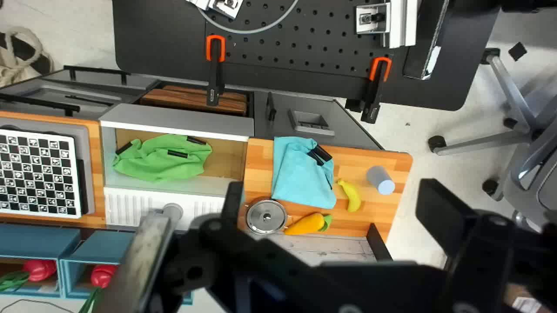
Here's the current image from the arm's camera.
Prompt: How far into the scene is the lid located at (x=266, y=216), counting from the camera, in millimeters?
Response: The lid located at (x=266, y=216) has a depth from the camera of 790 millimeters.

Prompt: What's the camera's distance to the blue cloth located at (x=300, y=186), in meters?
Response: The camera is separated from the blue cloth located at (x=300, y=186) by 0.758 meters.

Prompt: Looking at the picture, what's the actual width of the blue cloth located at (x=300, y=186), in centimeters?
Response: The breadth of the blue cloth located at (x=300, y=186) is about 13.8 centimeters.

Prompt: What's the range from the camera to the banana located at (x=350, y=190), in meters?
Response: The camera is separated from the banana located at (x=350, y=190) by 0.747 meters.

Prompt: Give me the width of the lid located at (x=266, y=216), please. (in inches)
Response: To grasp the lid located at (x=266, y=216), the gripper must open about 3.9 inches.

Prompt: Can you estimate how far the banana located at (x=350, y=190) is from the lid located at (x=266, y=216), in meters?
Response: distance from the lid located at (x=266, y=216) to the banana located at (x=350, y=190) is roughly 0.216 meters

